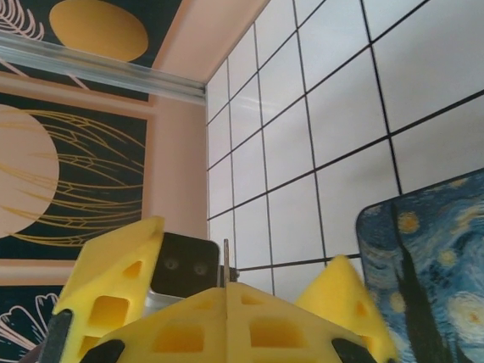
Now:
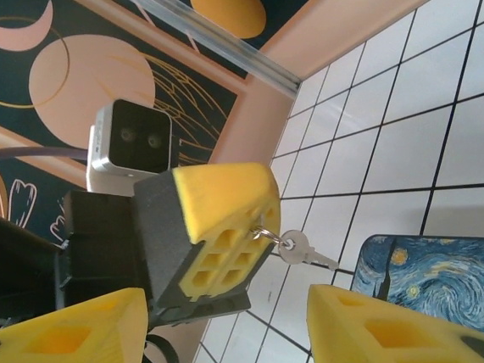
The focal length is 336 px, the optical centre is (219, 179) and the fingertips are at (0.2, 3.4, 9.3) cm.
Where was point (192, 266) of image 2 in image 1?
out of view
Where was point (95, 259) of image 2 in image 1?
out of view
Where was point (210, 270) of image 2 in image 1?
out of view
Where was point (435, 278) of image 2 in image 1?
[467, 232]
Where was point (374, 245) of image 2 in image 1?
[370, 220]
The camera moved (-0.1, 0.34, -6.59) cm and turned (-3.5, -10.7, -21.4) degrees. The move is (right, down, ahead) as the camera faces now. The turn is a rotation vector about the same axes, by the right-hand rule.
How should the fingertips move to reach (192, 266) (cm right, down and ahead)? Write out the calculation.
Same point in image 1: out of view, so can't triangulate
Estimated depth ≈ 13.2 cm
Right of the camera = (x - centre x) * depth / focal length = (192 - 219) * 13.2 / 336 = -1.1 cm
Down from the camera = (y - centre y) * depth / focal length = (266 - 179) * 13.2 / 336 = 3.4 cm
Offset = (right, down, depth) - fingertips = (-1.1, 3.4, 13.2) - (0.2, 3.4, 9.3) = (-1.3, 0.0, 3.9) cm
If I closed now, would that point be between the fingertips? no
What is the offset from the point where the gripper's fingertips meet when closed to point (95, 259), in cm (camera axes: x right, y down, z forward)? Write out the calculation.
Same point in image 1: out of view, so can't triangulate
Estimated depth ≈ 15.3 cm
Right of the camera = (x - centre x) * depth / focal length = (95 - 219) * 15.3 / 336 = -5.6 cm
Down from the camera = (y - centre y) * depth / focal length = (259 - 179) * 15.3 / 336 = 3.6 cm
Offset = (right, down, depth) - fingertips = (-5.6, 3.6, 15.3) - (0.2, 3.4, 9.3) = (-5.8, 0.2, 6.0) cm
If I closed now, would that point be between the fingertips? no
